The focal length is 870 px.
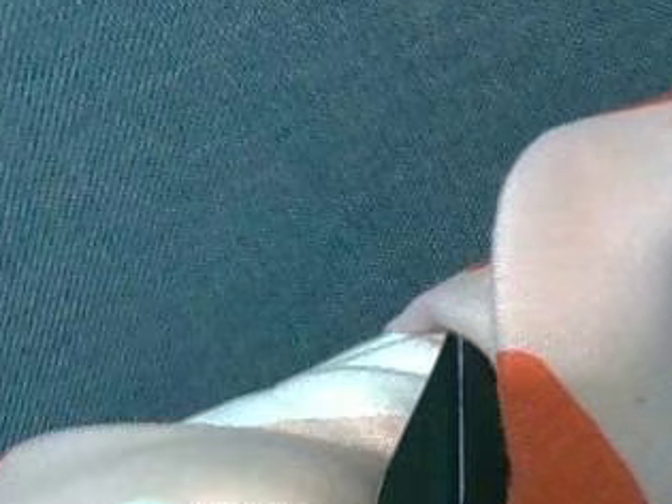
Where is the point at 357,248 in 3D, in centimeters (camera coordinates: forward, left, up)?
(19.1, -0.5, 0.1)

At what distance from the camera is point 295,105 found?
6.94 inches

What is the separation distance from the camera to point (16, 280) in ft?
0.62

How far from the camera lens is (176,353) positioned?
19.7cm

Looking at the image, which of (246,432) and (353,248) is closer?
(246,432)

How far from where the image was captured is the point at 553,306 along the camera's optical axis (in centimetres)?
6.9

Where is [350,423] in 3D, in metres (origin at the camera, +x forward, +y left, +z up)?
(0.101, -0.002, -0.019)

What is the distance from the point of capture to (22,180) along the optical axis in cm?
18.1

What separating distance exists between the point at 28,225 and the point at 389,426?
111 mm

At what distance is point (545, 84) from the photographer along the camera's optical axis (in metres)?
0.18

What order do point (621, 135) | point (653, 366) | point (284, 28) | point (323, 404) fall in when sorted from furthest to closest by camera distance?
point (284, 28) > point (323, 404) > point (621, 135) > point (653, 366)

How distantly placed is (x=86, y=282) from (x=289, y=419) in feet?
0.31

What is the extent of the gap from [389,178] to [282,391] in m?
0.08

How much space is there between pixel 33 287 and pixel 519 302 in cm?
14.1

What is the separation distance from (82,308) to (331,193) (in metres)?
0.06

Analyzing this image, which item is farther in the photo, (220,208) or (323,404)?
(220,208)

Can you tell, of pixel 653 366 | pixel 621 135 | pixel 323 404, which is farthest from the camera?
pixel 323 404

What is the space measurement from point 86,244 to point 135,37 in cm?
4.4

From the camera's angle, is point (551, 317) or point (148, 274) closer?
point (551, 317)

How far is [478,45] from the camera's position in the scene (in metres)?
0.17

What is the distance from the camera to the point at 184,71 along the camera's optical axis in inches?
6.92

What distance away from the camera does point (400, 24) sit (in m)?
0.17

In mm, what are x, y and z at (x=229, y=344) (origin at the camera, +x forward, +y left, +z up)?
(197, 23, -20)
